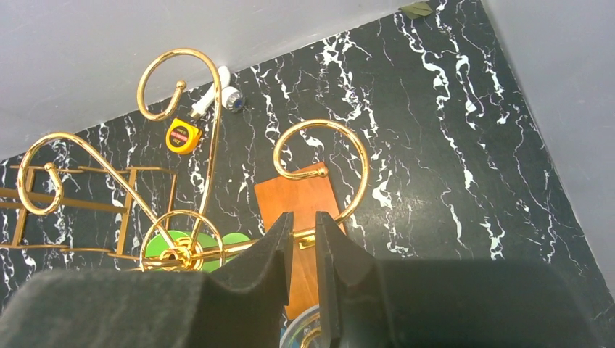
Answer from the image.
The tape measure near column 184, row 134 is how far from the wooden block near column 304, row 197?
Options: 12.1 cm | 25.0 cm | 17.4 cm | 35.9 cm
25.0 cm
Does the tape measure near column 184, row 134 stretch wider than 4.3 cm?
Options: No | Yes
Yes
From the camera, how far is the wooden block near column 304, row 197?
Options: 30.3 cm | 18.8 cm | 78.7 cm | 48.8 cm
48.8 cm
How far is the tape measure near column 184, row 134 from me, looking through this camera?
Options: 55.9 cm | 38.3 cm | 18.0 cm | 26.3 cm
55.9 cm
